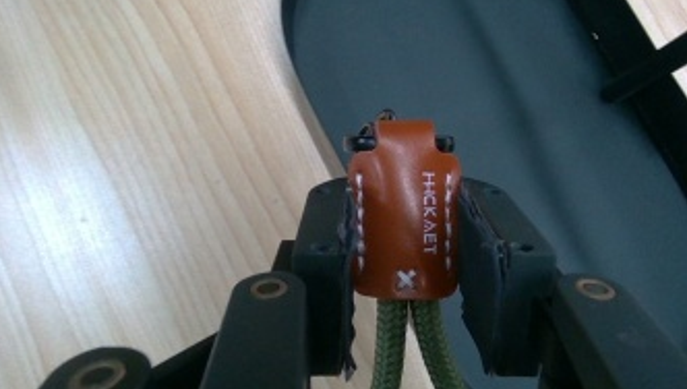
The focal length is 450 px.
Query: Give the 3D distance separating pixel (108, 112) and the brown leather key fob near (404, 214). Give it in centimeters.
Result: 20.6 cm
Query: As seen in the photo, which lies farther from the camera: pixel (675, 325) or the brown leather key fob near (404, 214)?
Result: Pixel (675, 325)
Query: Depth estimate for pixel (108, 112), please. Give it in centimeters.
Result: 24.0 cm
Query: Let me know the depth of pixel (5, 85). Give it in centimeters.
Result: 24.5 cm
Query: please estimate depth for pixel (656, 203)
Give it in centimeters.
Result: 21.8 cm
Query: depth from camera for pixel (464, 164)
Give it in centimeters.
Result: 22.7 cm
